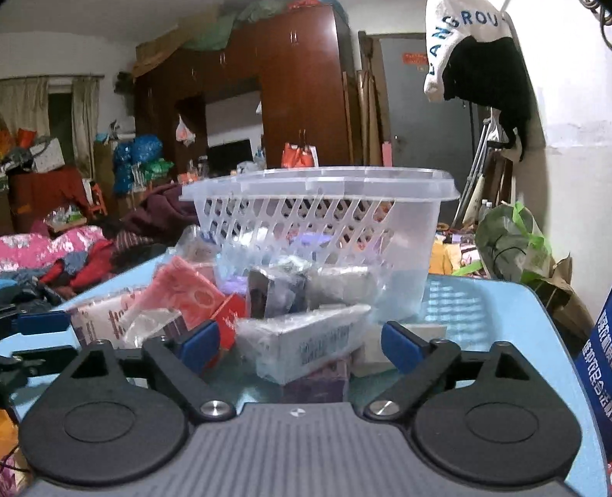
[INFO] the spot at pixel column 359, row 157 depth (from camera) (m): 2.45
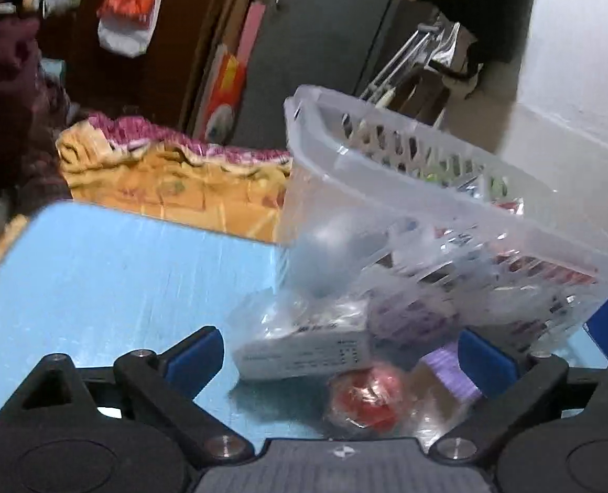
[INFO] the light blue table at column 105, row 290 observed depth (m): 0.22
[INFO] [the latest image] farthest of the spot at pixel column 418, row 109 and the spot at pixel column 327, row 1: spot at pixel column 327, row 1
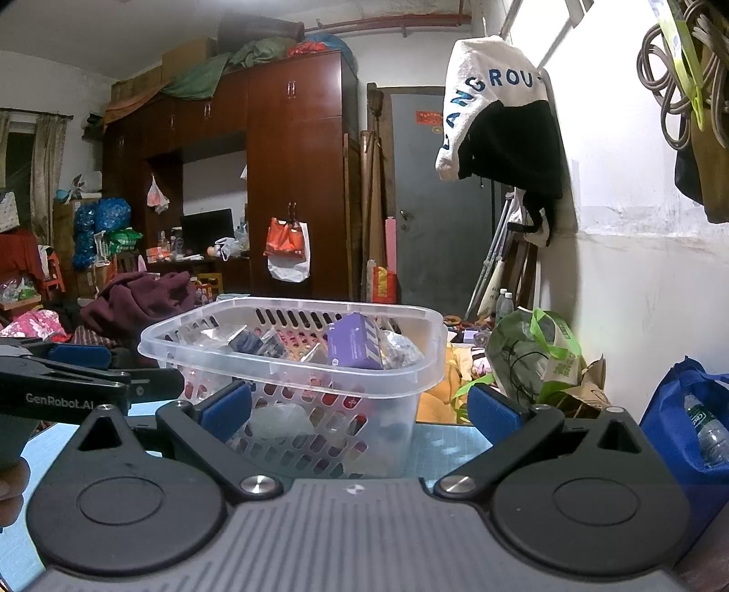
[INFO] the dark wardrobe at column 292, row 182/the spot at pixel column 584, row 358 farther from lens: dark wardrobe at column 292, row 182
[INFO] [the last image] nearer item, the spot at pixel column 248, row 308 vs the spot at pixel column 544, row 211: spot at pixel column 248, row 308
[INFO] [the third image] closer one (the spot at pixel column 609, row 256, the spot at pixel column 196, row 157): spot at pixel column 609, row 256
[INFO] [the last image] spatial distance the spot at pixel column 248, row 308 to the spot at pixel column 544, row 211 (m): 1.12
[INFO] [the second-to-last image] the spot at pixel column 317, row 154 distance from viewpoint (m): 0.17
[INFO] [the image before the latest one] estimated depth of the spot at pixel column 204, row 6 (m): 1.78
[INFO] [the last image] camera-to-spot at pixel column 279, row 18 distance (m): 2.21
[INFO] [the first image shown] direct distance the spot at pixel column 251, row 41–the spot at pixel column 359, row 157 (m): 1.55
